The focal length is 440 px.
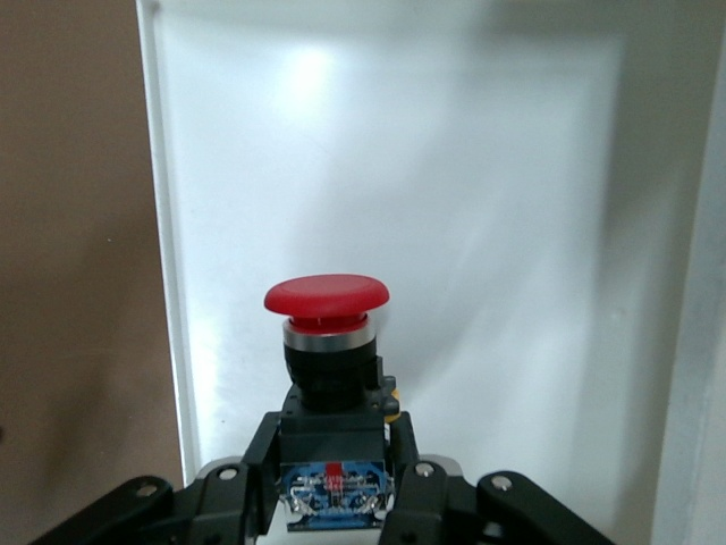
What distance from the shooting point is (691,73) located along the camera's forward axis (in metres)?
0.251

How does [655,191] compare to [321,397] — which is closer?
[321,397]

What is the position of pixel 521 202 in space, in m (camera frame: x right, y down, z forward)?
(0.096, -0.044, 0.271)

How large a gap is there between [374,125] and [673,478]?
289 millimetres

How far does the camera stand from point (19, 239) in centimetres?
33.0

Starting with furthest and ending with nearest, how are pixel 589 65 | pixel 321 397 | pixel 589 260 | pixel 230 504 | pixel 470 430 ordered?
pixel 470 430, pixel 589 260, pixel 589 65, pixel 321 397, pixel 230 504

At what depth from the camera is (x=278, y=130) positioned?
0.874 feet

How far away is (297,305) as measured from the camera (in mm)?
137

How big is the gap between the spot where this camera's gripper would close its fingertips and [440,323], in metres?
0.140

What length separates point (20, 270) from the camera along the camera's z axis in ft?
1.098

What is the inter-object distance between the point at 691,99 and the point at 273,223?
259mm

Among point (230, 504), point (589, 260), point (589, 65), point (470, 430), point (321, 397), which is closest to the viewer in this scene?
point (230, 504)

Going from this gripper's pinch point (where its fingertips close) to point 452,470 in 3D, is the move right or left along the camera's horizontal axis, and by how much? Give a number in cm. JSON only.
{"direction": "right", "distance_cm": 4.4}

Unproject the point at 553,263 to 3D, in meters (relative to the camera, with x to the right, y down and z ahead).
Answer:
(0.119, -0.007, 0.278)

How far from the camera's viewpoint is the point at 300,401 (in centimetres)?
14.5

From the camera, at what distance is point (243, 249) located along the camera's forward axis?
27.9cm

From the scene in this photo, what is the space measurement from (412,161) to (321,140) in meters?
0.057

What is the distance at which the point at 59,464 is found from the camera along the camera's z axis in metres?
0.362

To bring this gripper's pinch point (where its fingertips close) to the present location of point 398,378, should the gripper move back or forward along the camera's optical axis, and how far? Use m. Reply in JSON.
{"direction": "forward", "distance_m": 0.131}

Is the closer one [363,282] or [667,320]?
[363,282]

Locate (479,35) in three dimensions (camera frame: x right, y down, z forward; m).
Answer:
(0.066, -0.138, 0.253)

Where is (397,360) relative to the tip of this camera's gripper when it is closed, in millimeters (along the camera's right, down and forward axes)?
(32, -3, 128)

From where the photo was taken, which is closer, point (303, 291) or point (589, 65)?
point (303, 291)

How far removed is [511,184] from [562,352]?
0.117 metres

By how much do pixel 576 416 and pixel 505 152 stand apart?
18.5 cm

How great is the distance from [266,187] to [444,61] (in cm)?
13.0

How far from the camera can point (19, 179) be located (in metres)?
0.322
